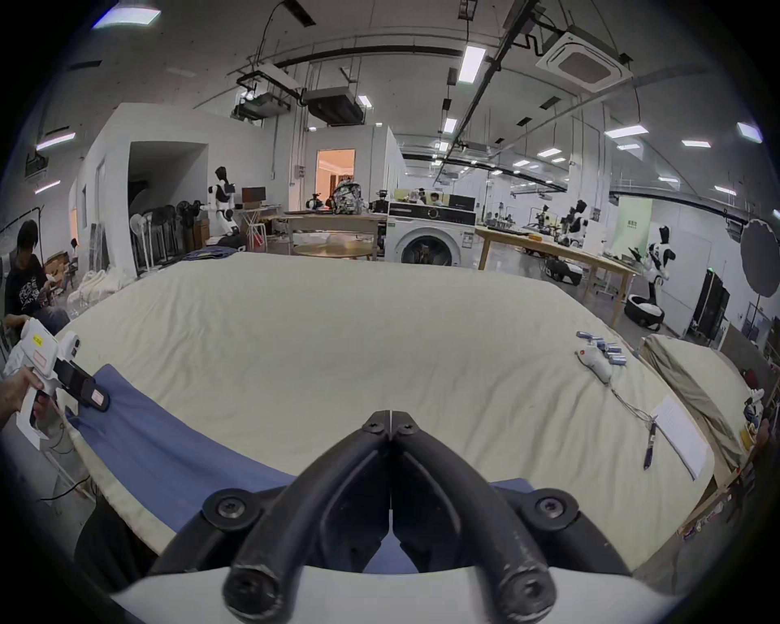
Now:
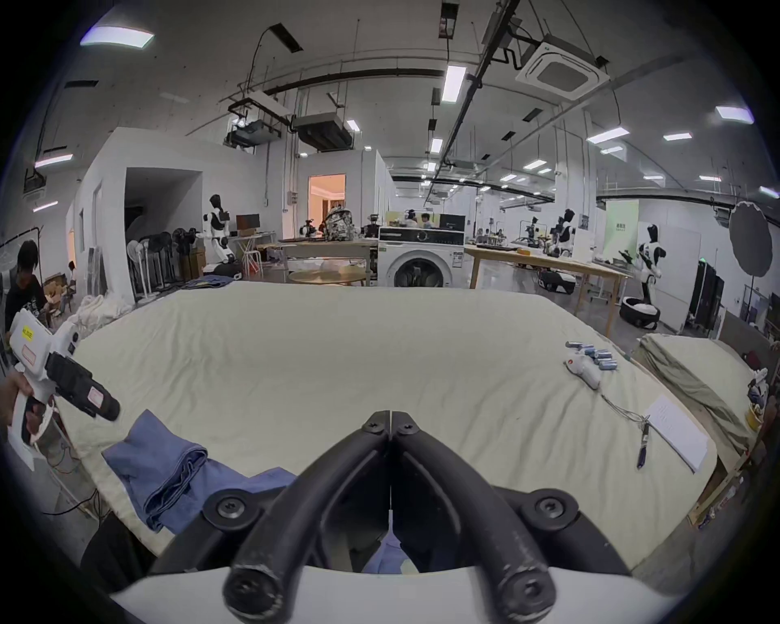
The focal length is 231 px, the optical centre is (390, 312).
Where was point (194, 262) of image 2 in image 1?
[198, 235]
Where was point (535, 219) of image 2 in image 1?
[546, 208]
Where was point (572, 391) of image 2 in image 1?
[583, 382]
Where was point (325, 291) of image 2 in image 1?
[330, 265]
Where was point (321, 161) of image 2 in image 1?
[330, 136]
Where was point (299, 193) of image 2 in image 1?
[307, 167]
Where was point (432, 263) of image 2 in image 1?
[442, 241]
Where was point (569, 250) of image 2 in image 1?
[579, 241]
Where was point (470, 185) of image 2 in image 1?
[481, 168]
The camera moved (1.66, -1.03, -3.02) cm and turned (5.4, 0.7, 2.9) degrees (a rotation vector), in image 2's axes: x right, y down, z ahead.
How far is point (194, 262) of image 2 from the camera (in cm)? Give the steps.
Same point in image 1: (198, 235)
Lens distortion: too large to triangulate
Estimated depth ≈ 357.5 cm
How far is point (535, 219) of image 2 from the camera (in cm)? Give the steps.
Same point in image 1: (546, 208)
Lens distortion: too large to triangulate
Estimated depth ≈ 537.9 cm
